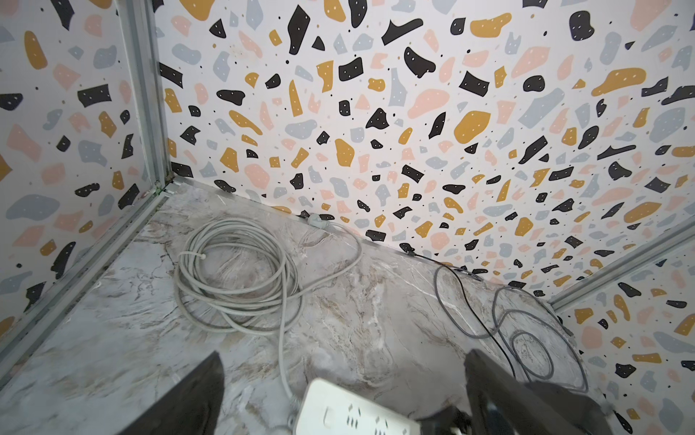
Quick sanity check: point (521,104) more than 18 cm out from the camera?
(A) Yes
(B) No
(A)
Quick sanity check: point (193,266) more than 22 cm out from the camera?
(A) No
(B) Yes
(B)
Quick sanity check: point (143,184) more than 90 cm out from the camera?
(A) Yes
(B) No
(B)
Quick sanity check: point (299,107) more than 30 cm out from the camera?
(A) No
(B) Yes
(B)
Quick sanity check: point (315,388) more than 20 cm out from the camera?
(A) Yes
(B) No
(A)
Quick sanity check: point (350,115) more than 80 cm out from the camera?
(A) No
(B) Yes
(A)
